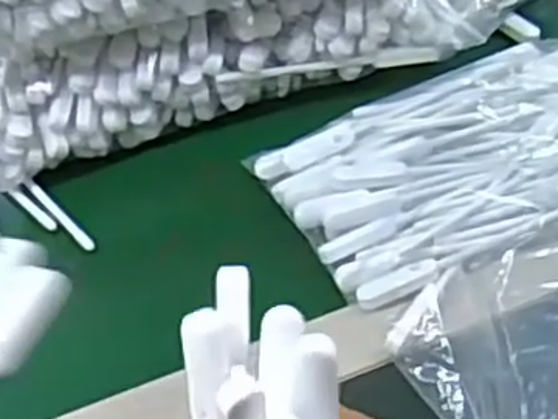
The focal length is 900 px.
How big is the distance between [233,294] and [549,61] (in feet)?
1.022

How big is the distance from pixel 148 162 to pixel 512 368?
30.1 cm

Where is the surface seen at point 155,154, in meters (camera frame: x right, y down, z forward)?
(-0.076, -0.034, 0.574)

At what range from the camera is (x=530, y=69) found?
1.753 feet

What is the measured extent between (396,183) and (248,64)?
118mm

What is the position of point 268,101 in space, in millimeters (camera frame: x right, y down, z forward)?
(-5, -68, 579)

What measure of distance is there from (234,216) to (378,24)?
0.152 meters

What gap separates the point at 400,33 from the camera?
0.573 meters

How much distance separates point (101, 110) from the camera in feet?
1.769

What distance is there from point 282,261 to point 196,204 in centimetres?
6.7

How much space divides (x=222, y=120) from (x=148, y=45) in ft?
0.223

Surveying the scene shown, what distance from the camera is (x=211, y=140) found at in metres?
0.578

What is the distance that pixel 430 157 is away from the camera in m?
0.499

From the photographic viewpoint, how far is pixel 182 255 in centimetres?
58.6

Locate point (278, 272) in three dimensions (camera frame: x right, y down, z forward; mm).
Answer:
(0, 41, 589)

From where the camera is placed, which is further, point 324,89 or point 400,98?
point 324,89

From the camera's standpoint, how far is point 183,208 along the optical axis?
58.3cm

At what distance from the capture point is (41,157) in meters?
0.544

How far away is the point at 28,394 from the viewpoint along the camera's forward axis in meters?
0.558
